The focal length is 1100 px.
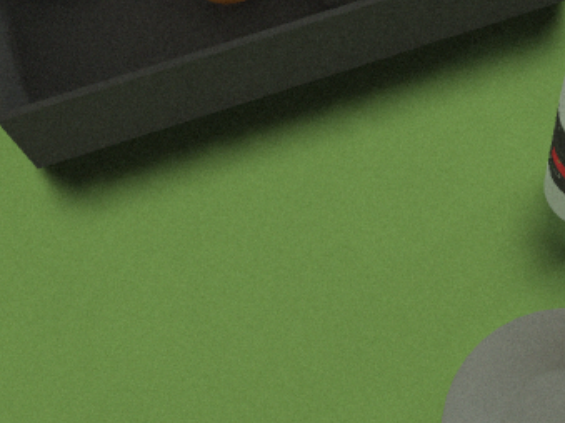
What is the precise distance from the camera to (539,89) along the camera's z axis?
2.503ft

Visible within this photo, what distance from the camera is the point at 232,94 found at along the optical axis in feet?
2.55

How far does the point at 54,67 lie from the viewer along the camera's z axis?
2.696 ft

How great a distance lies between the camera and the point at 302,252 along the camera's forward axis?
743 mm

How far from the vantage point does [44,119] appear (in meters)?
0.74

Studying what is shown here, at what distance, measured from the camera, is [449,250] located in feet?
2.39
